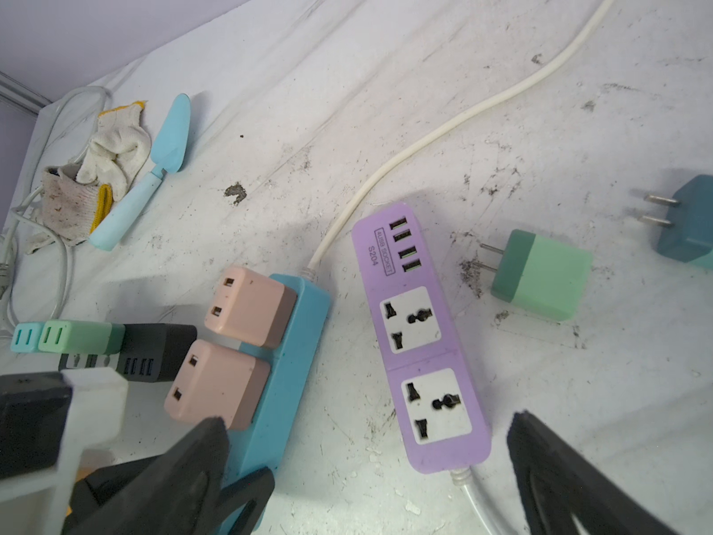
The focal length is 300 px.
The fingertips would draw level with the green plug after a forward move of 91 mm.
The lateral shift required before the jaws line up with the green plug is 108 mm to the right.
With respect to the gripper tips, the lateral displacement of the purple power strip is 39 mm to the right.
